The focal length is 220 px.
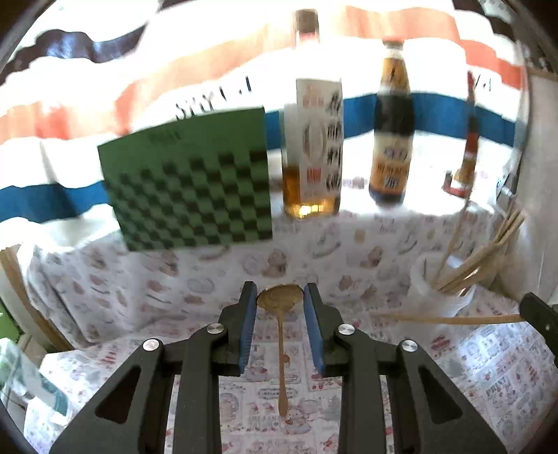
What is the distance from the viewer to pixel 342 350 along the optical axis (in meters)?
0.068

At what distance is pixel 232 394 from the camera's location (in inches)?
7.52

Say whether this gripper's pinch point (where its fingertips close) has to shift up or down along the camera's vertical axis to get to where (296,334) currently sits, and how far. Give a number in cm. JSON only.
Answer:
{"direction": "down", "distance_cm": 10.2}

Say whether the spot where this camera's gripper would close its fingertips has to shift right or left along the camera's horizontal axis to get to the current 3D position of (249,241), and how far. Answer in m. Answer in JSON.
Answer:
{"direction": "left", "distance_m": 0.028}

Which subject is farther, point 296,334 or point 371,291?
point 371,291

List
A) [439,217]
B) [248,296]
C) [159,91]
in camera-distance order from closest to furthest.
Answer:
[248,296], [159,91], [439,217]

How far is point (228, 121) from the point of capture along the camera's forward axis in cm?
15.1

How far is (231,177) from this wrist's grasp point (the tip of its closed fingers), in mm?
103

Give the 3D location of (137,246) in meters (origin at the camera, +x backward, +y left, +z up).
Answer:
(-0.203, 0.157, -0.015)

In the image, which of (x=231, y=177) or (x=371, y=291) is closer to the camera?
(x=231, y=177)

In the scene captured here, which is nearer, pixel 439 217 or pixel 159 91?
pixel 159 91

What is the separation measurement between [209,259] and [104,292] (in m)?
0.216

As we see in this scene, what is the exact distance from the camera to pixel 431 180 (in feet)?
1.102

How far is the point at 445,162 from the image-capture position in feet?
0.710

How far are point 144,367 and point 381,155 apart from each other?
12.57 inches

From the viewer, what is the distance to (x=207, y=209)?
19.0 cm

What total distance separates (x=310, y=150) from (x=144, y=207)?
17.7cm

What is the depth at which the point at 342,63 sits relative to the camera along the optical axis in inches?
7.69

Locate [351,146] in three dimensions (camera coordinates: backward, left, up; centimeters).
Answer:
(-26.8, -10.3, 12.0)

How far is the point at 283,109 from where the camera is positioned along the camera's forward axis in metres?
0.205

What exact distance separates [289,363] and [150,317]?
22.2 cm

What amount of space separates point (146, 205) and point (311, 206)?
177 mm

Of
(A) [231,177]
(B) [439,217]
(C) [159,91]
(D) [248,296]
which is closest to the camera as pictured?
(D) [248,296]

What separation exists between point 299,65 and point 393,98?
0.421 feet

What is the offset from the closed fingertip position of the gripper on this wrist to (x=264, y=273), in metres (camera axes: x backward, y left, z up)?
(-0.122, 0.016, -0.013)

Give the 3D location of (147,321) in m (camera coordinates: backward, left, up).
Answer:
(-0.279, 0.210, -0.142)

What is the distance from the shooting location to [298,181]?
0.744ft
